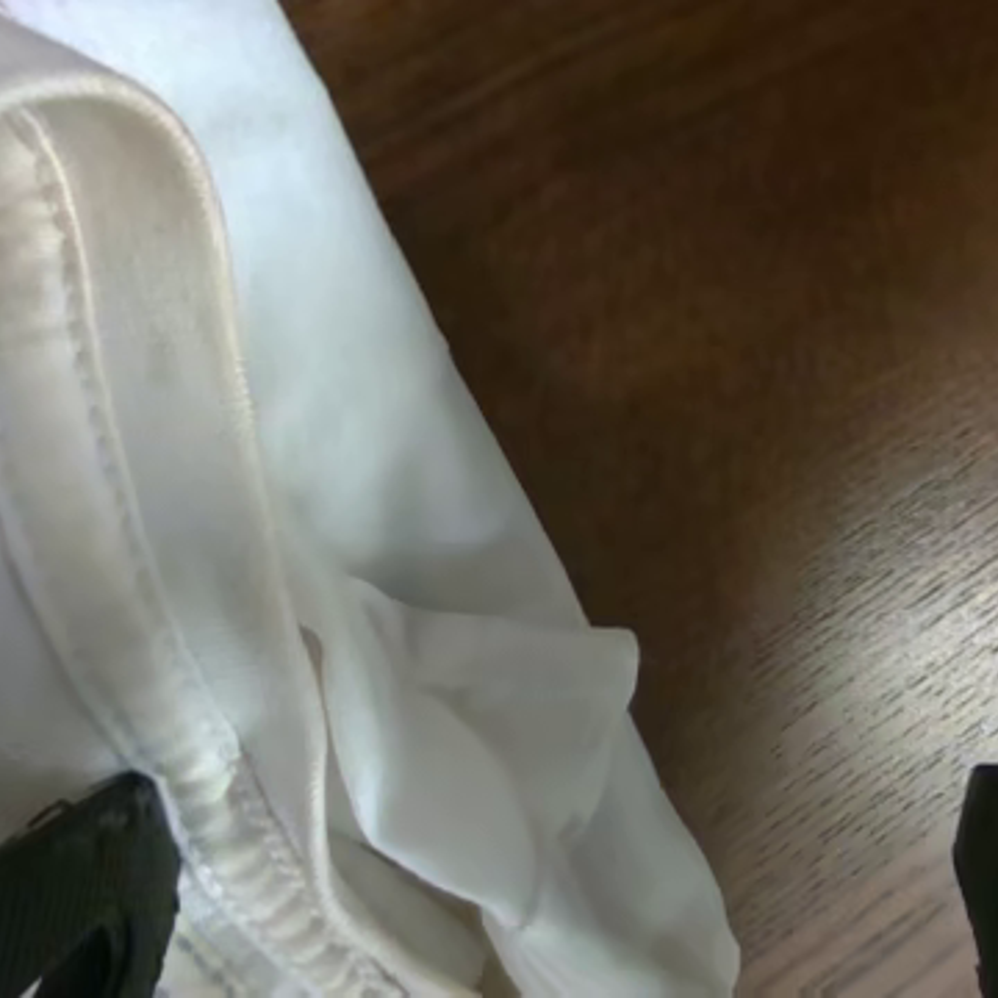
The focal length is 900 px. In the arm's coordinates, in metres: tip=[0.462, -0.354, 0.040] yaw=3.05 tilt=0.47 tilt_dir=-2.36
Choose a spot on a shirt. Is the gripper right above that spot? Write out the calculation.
Shirt: pixel (18, 500)
Spot straight below the gripper: (484, 704)
Offset right in the picture: about -0.058 m
Offset up in the picture: about 0.032 m
Picture right, in the arm's axes = (cos(yaw), sin(yaw)) = (cos(3.05), sin(3.05)) = (-0.996, 0.091)
Picture up, in the arm's axes = (-sin(yaw), cos(yaw)) = (-0.091, -0.996)
Move = offset right * picture right + offset up * picture up = -0.058 * (-0.996, 0.091) + 0.032 * (-0.091, -0.996) = (0.055, -0.037) m
Target = tip + move = (0.462, -0.354) + (0.055, -0.037) = (0.517, -0.391) m
Distance to move = sqrt(0.055^2 + (-0.037)^2) = 0.066 m
Lined up (within 0.02 m)? 0.066 >= 0.02, so no
